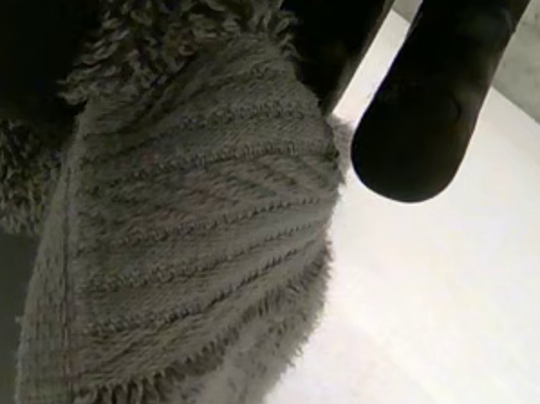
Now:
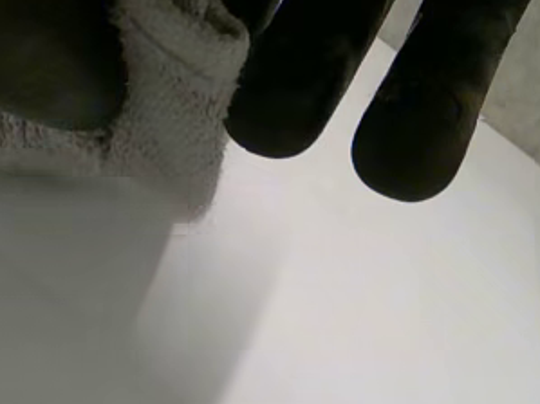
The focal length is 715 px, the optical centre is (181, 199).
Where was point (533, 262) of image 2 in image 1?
out of view
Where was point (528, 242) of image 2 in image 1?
out of view
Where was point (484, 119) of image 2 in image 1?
out of view
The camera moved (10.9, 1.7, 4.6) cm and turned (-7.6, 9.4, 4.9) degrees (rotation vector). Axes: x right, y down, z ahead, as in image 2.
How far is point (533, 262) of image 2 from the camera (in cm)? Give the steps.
Same point in image 1: out of view, so can't triangulate
Depth ≈ 45.7 cm
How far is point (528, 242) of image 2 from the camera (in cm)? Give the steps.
Same point in image 1: out of view, so can't triangulate
Depth ≈ 47.7 cm
